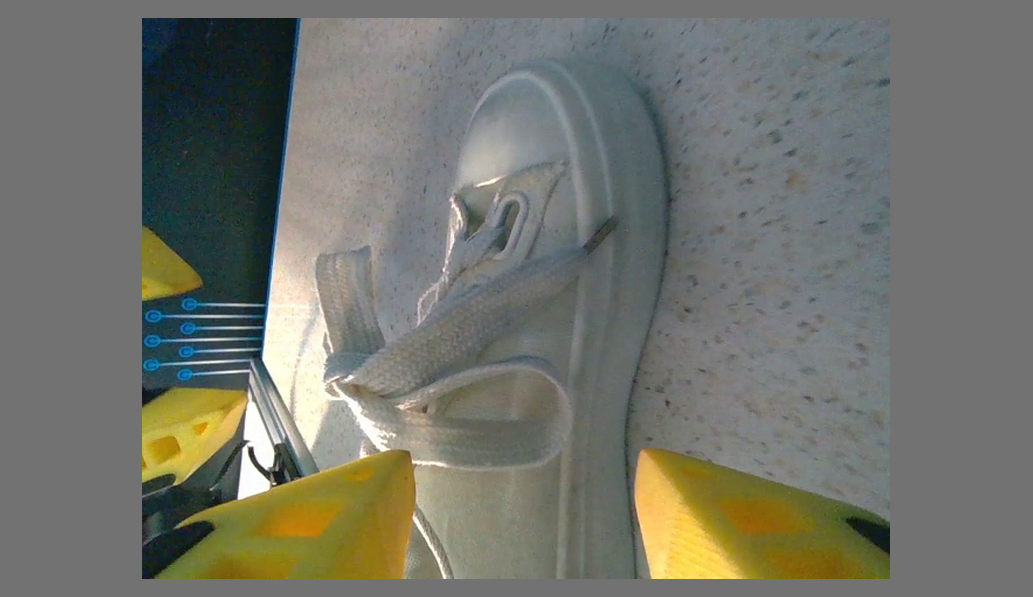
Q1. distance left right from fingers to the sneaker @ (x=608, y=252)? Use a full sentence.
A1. Relative to the jaws, the side-to-side position of the sneaker @ (x=608, y=252) is 2.8 cm to the right.

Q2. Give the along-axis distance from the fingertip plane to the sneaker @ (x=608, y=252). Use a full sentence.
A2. Counting only the direction the gripper points, the sneaker @ (x=608, y=252) is ahead of the jaw tips by 7.3 cm.

